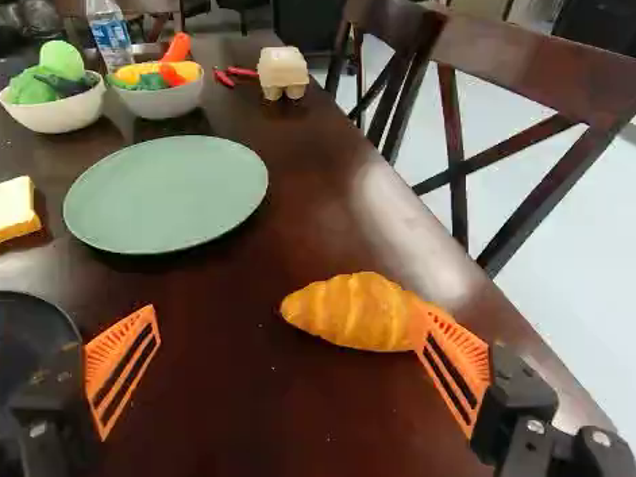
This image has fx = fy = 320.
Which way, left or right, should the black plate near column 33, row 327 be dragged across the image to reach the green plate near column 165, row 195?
right
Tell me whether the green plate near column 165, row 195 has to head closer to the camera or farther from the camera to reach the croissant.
closer
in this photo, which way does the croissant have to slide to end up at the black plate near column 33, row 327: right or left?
left
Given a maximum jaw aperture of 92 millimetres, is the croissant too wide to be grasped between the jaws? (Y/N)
N
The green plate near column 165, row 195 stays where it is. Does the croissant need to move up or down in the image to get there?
up
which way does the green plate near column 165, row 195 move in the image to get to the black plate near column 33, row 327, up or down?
down
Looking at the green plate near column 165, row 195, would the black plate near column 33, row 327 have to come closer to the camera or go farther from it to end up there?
farther
